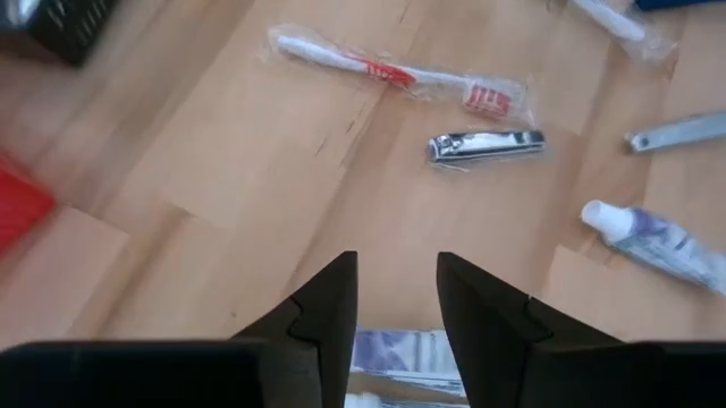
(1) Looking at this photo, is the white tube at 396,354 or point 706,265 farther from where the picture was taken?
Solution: Point 706,265 is further away.
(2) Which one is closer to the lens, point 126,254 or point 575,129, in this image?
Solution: Point 126,254, by the look of it.
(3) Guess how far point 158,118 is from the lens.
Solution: The camera is 0.225 metres from point 158,118.
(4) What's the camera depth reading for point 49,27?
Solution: It's roughly 0.189 metres from the lens.
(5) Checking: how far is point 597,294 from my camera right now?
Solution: About 0.220 metres from the camera.
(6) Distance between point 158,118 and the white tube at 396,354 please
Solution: Roughly 0.198 metres.
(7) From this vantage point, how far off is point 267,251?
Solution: Close to 0.210 metres.
